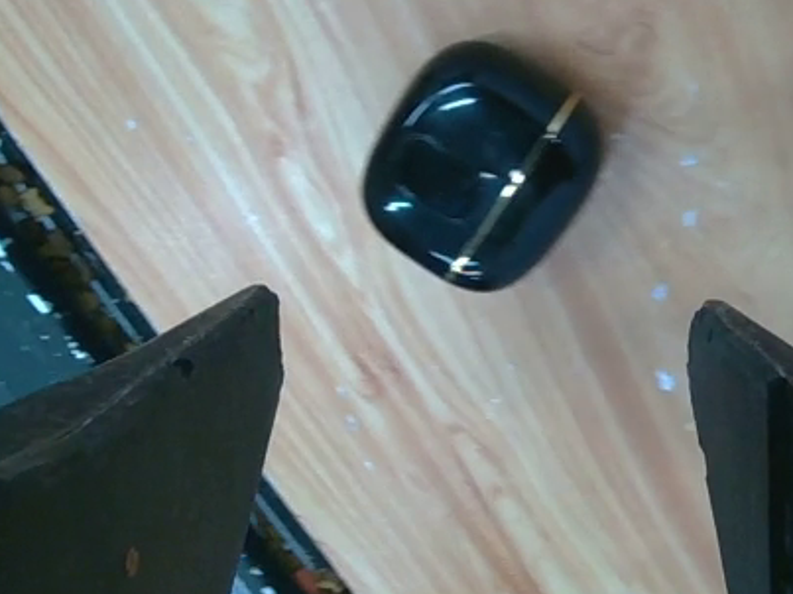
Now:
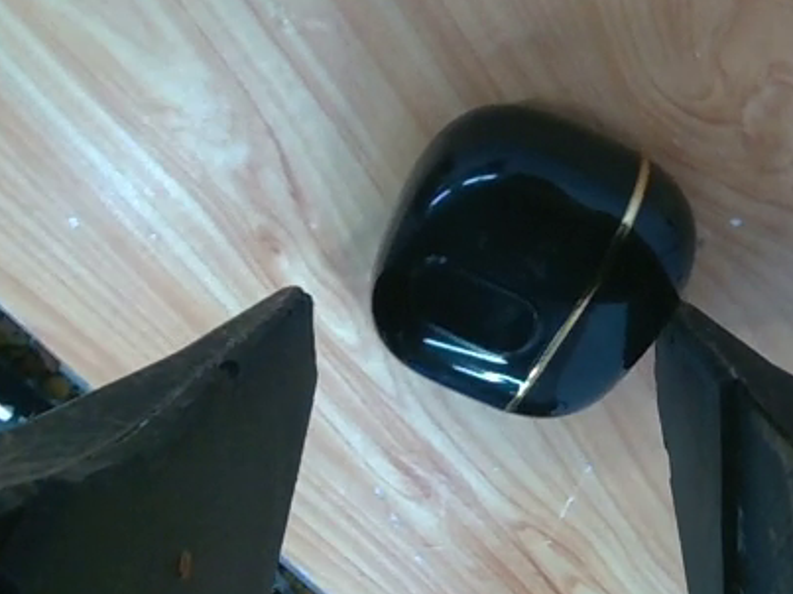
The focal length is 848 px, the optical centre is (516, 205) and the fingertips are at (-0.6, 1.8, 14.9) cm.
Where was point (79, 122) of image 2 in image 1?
[149, 41]
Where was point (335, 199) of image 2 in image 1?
[328, 109]
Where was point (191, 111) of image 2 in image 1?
[232, 33]
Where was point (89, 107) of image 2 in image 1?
[159, 28]
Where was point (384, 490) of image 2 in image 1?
[345, 389]
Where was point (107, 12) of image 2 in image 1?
out of view
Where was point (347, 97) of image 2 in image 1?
[343, 25]
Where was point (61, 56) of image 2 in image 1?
out of view
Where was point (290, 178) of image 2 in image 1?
[297, 90]
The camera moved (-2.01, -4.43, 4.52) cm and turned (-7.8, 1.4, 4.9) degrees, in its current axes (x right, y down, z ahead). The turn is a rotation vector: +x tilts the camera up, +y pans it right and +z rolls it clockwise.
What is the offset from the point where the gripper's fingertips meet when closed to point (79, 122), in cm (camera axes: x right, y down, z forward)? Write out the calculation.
In image 1: (149, 41)
Lens distortion: small
With the camera's turn undone = (149, 41) rotated by (7.8, -1.4, -4.9) degrees = (93, -50)
Parallax in y = -50 − 122 = -172 px
Pixels from centre = -50 − 205 = -255 px
Depth = (focal length × move down − pixels from centre × move ahead) ÷ parallax = (848 × (-4.43) − (-255) × 4.52) ÷ (-172) = (-3756.64 − (-1152.6)) ÷ (-172) = -2604.04 ÷ (-172) = 15.1 cm
Right of the camera = (x − centre x) × depth ÷ focal length = (79 − 516) × 15.1 ÷ 848 = -7.8 cm
Down from the camera = (y − centre y) × depth ÷ focal length = (122 − 205) × 15.1 ÷ 848 = -1.5 cm
From the fingertips = (right, down, depth) − fingertips = (-7.8, -1.5, 15.1) − (-0.6, 1.8, 14.9) = (-7.2, -3.3, 0.2) cm
Would closing now pinch that exact spot? no
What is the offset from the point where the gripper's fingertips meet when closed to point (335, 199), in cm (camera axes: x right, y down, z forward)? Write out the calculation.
In image 1: (328, 109)
Lens distortion: small
With the camera's turn undone = (328, 109) rotated by (7.8, -1.4, -4.9) degrees = (289, 7)
Parallax in y = 7 − 199 = -192 px
Pixels from centre = 7 − 205 = -198 px
Depth = (focal length × move down − pixels from centre × move ahead) ÷ parallax = (848 × (-4.43) − (-198) × 4.52) ÷ (-192) = (-3756.64 − (-894.96)) ÷ (-192) = -2861.68 ÷ (-192) = 14.9 cm
Right of the camera = (x − centre x) × depth ÷ focal length = (335 − 516) × 14.9 ÷ 848 = -3.2 cm
Down from the camera = (y − centre y) × depth ÷ focal length = (199 − 205) × 14.9 ÷ 848 = -0.1 cm
From the fingertips = (right, down, depth) − fingertips = (-3.2, -0.1, 14.9) − (-0.6, 1.8, 14.9) = (-2.6, -1.9, 0.0) cm
Would closing now pinch that exact spot? maybe
